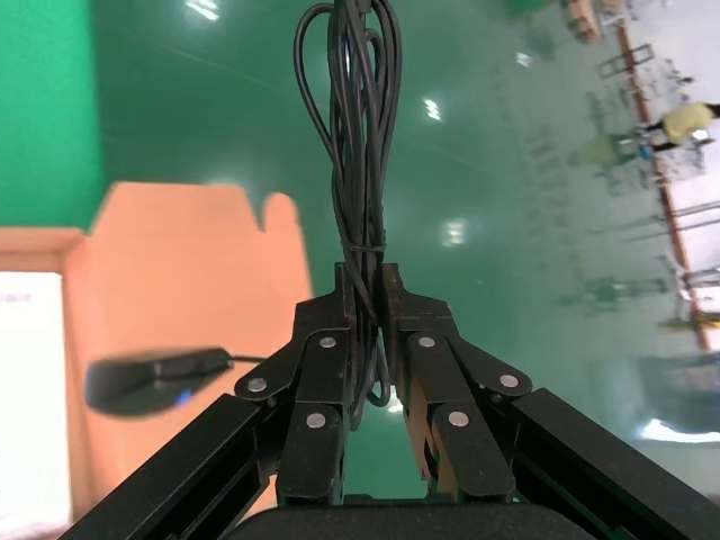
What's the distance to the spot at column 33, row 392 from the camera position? 386 millimeters
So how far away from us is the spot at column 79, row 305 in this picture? 413 millimeters
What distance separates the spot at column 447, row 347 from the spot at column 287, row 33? 771 millimeters
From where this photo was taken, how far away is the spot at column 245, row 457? 91 millimeters
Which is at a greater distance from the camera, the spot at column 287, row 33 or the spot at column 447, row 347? the spot at column 287, row 33
